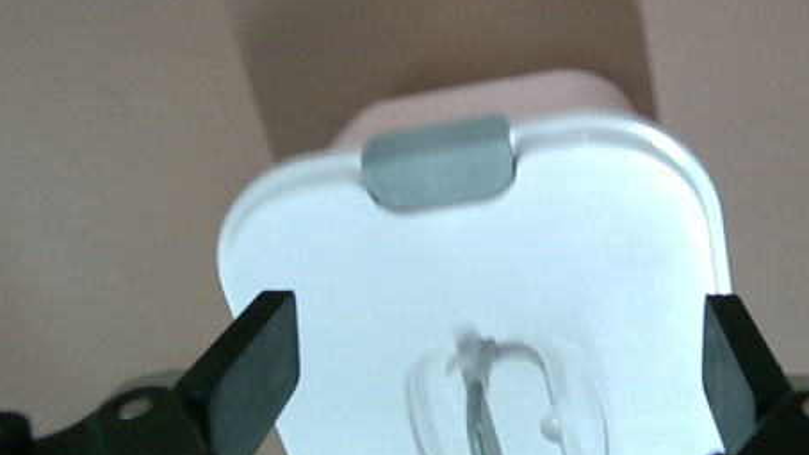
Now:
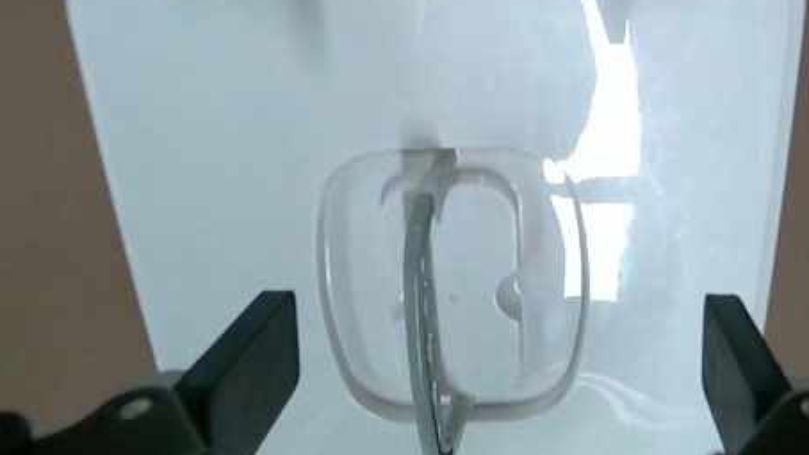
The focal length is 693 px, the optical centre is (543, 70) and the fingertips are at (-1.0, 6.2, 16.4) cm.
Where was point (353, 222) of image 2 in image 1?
[431, 393]
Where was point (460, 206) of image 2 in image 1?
[503, 373]
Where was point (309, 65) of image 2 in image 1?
[382, 303]
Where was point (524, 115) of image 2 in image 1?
[535, 310]
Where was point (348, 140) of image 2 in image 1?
[417, 342]
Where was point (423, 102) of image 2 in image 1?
[464, 312]
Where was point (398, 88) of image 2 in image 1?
[445, 305]
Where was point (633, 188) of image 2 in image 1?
[623, 346]
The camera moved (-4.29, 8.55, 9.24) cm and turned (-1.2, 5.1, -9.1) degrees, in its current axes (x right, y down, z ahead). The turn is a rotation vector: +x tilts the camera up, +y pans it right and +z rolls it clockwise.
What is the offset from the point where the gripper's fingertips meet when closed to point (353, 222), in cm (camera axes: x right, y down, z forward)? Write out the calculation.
Same point in image 1: (431, 393)
Lens distortion: small
Without the rotation = (431, 393) rotated by (1.2, -5.1, 9.1) degrees = (319, 355)
Parallax in y = 355 - 222 = 133 px
Pixels from centre = 355 - 70 = 285 px
Depth = (focal length * move down - pixels from centre * move ahead) / parallax = (693 * 8.55 - 285 * 9.24) / 133 = (5925.15 - 2633.4) / 133 = 3291.75 / 133 = 24.8 cm
Right of the camera = (x - centre x) * depth / focal length = (353 - 543) * 24.8 / 693 = -6.8 cm
Down from the camera = (y - centre y) * depth / focal length = (222 - 70) * 24.8 / 693 = 5.4 cm
From the fingertips = (right, down, depth) - fingertips = (-6.8, 5.4, 24.8) - (-1.0, 6.2, 16.4) = (-5.8, -0.8, 8.4) cm
Between the fingers? no
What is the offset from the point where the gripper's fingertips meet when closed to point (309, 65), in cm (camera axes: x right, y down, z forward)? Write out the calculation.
Same point in image 1: (382, 303)
Lens distortion: small
Without the rotation = (382, 303) rotated by (1.2, -5.1, 9.1) degrees = (282, 259)
Parallax in y = 259 - 65 = 194 px
Pixels from centre = 259 - 70 = 189 px
Depth = (focal length * move down - pixels from centre * move ahead) / parallax = (693 * 8.55 - 189 * 9.24) / 194 = (5925.15 - 1746.36) / 194 = 4178.79 / 194 = 21.5 cm
Right of the camera = (x - centre x) * depth / focal length = (309 - 543) * 21.5 / 693 = -7.3 cm
Down from the camera = (y - centre y) * depth / focal length = (65 - 70) * 21.5 / 693 = -0.2 cm
From the fingertips = (right, down, depth) - fingertips = (-7.3, -0.2, 21.5) - (-1.0, 6.2, 16.4) = (-6.3, -6.4, 5.1) cm
Between the fingers? no
